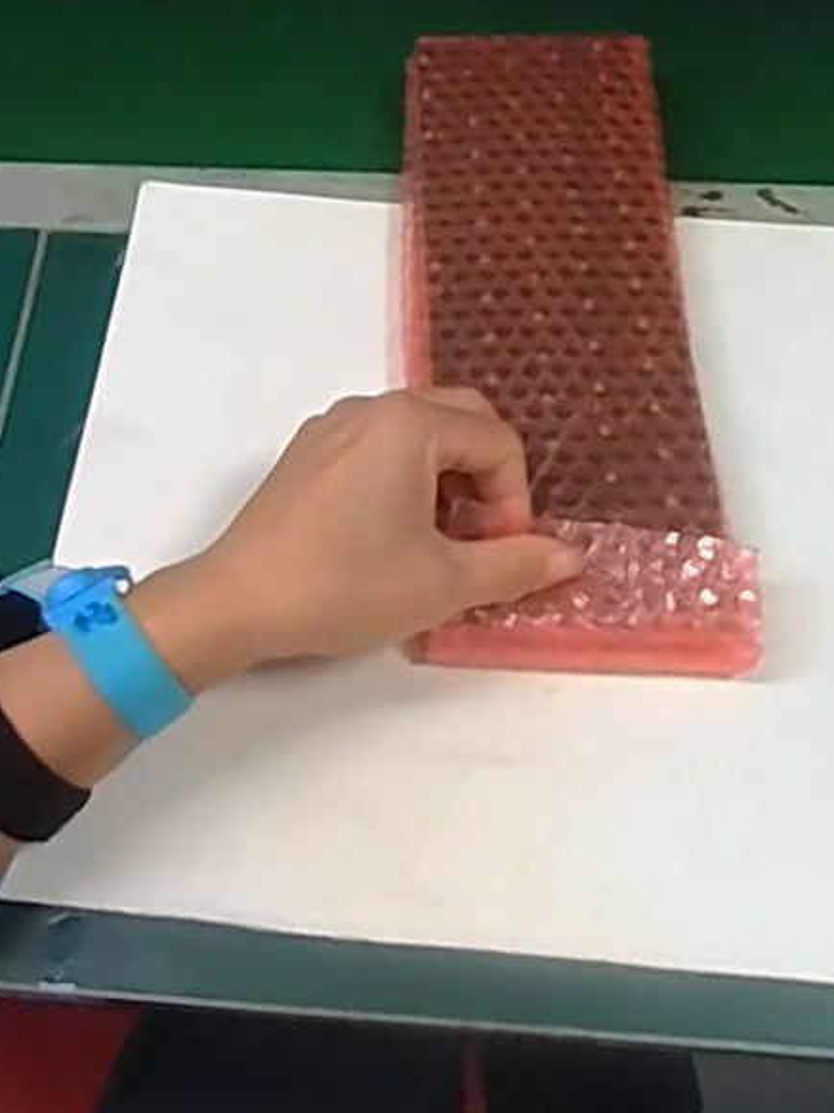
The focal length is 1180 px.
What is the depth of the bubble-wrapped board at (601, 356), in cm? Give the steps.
Edges: (557, 37), (589, 671)
Real span ≈ 24.3 cm
Span in the image = sqrt((589 - 557)^2 + (671 - 37)^2) = 635 px
Distance = focal length * real span / span in the image = 1180 * 24.3 / 635 = 45.2 cm
